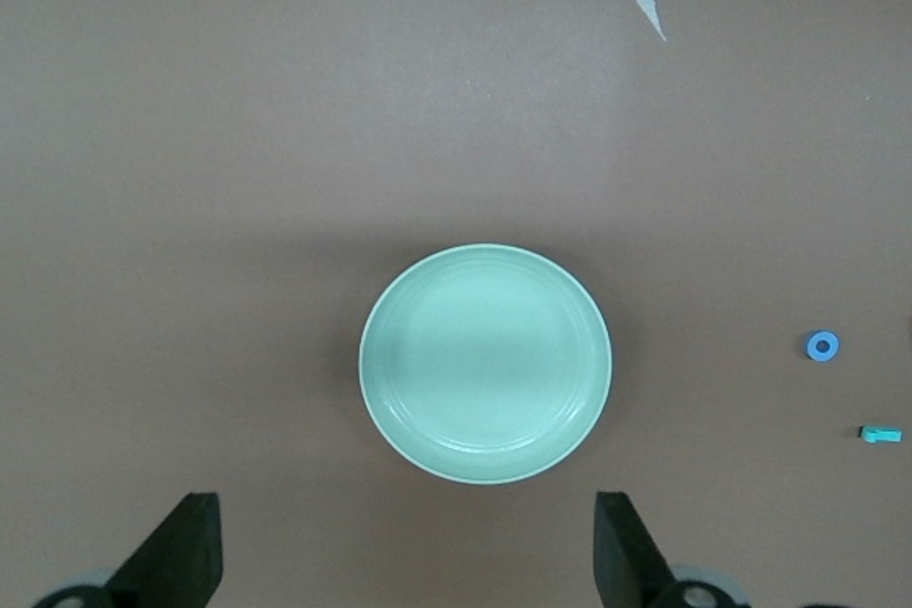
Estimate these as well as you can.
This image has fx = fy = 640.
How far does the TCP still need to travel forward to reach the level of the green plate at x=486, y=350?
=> Roughly 354 mm.
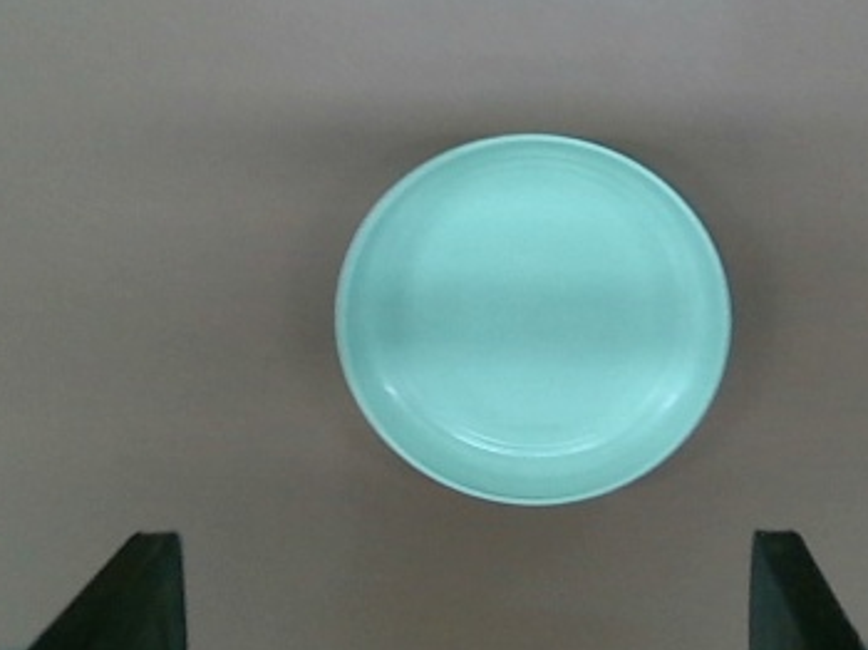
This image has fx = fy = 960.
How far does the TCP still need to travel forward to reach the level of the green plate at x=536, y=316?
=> Roughly 346 mm.
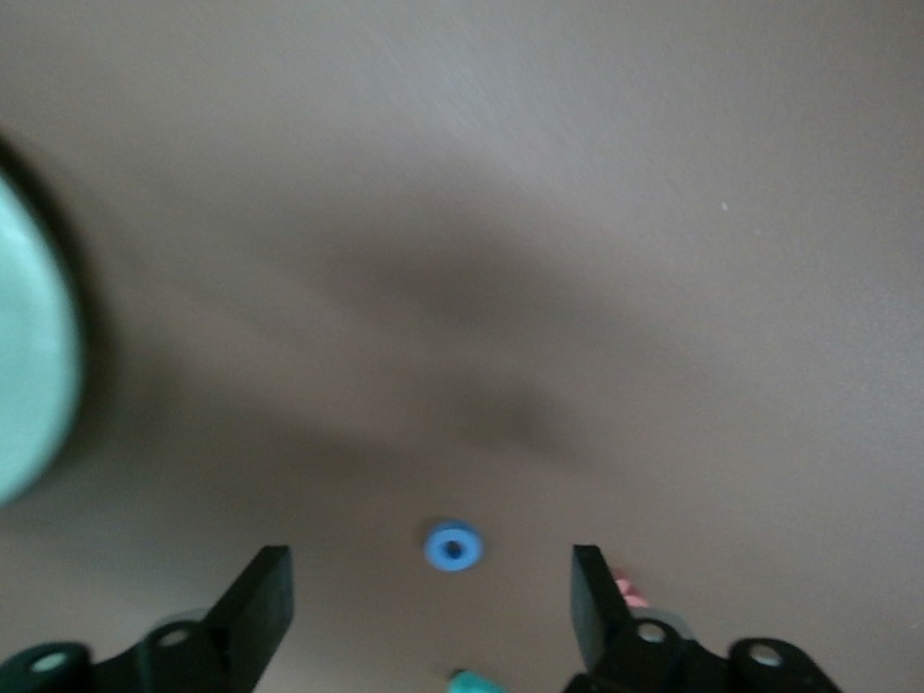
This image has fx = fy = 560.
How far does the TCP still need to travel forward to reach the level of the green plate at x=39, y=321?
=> Roughly 72 mm.
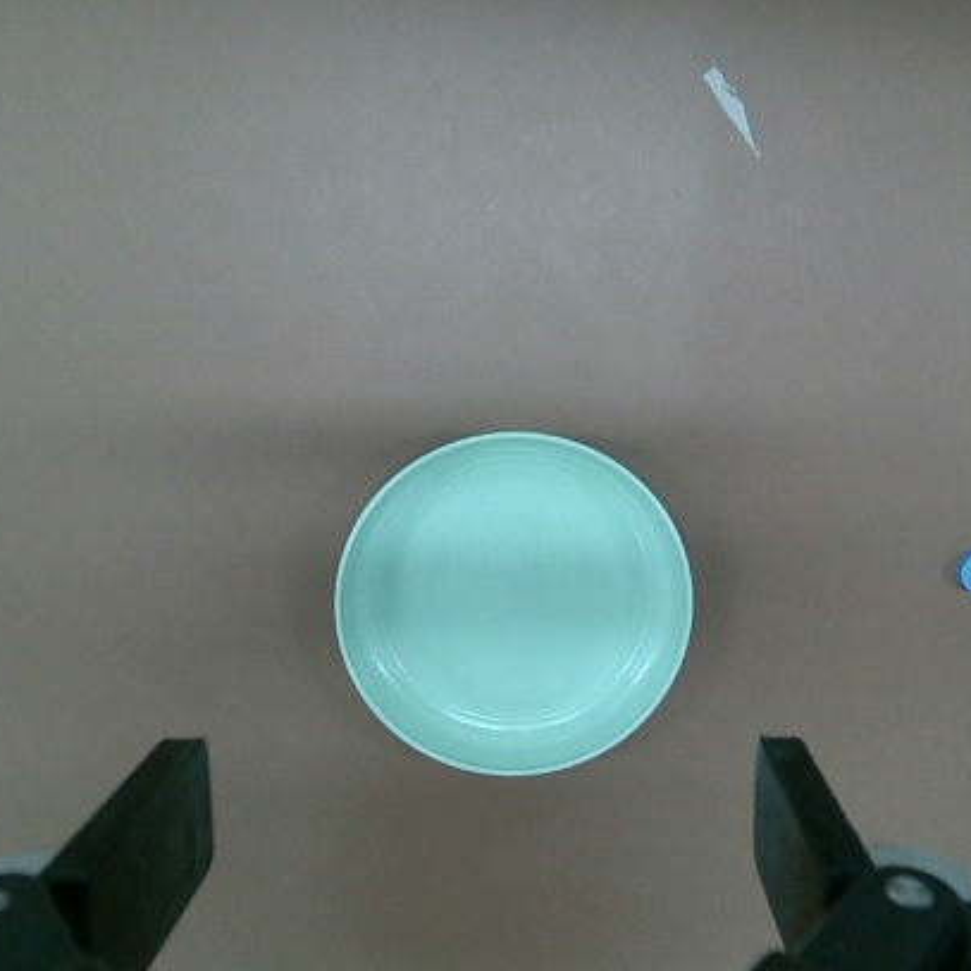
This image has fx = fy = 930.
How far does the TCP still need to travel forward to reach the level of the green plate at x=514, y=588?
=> Roughly 367 mm.
